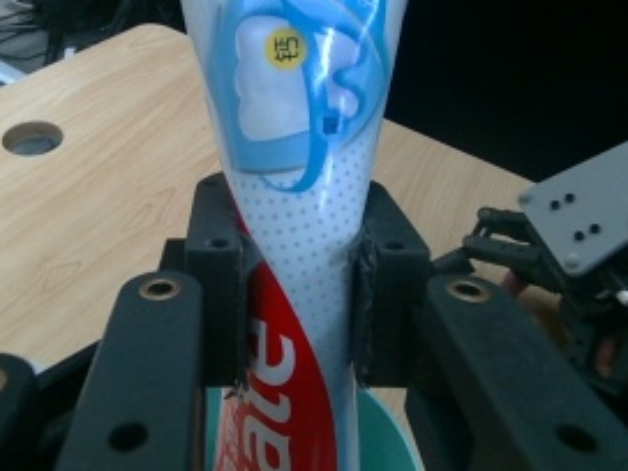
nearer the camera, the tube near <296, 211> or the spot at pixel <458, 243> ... tube near <296, 211>
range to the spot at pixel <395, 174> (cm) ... 46.2
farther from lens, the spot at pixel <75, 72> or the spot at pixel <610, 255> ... spot at pixel <75, 72>
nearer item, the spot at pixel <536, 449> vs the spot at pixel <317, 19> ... spot at pixel <536, 449>
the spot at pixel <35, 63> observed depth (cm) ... 155.5
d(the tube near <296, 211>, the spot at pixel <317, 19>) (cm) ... 2.8
